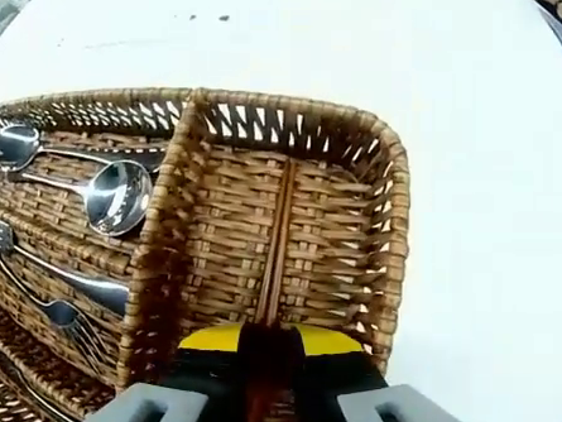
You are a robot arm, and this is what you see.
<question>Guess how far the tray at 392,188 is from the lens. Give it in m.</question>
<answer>0.095</answer>
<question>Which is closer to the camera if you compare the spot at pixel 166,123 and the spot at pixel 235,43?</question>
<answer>spot at pixel 166,123</answer>
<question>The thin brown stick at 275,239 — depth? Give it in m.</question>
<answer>0.131</answer>
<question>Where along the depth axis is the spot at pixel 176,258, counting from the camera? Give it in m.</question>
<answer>0.117</answer>
